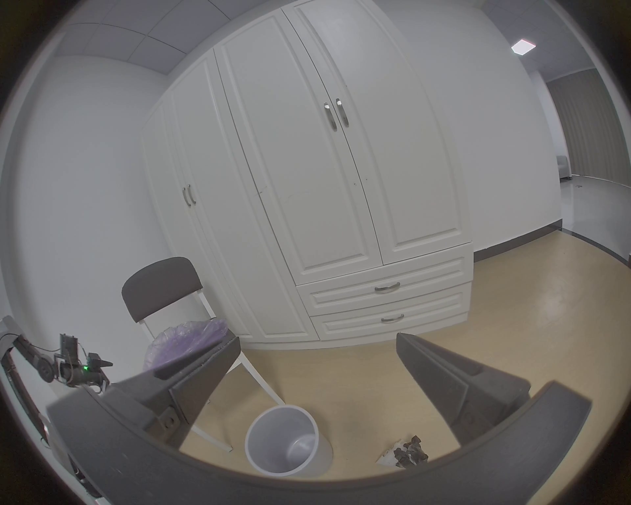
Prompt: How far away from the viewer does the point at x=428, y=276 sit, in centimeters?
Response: 62.9 centimeters

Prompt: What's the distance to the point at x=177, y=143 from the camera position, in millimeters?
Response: 656 millimeters

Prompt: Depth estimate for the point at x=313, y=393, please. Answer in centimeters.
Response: 65.5 centimeters

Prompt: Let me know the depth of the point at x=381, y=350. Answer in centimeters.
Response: 76.5 centimeters

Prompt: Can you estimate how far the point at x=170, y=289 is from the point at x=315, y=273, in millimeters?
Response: 696 millimeters

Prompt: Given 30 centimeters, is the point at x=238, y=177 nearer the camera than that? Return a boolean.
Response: False

